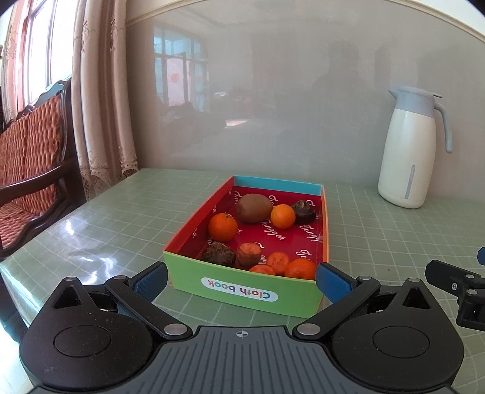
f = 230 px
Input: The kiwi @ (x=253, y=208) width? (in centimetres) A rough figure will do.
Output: Best guess: 6 centimetres.
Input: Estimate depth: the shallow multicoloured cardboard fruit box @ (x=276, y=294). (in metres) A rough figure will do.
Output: Depth: 0.20 metres.
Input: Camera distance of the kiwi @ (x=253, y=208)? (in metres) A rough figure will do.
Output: That's 0.35 metres.
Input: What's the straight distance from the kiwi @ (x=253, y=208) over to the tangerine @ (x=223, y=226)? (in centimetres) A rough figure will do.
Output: 7 centimetres
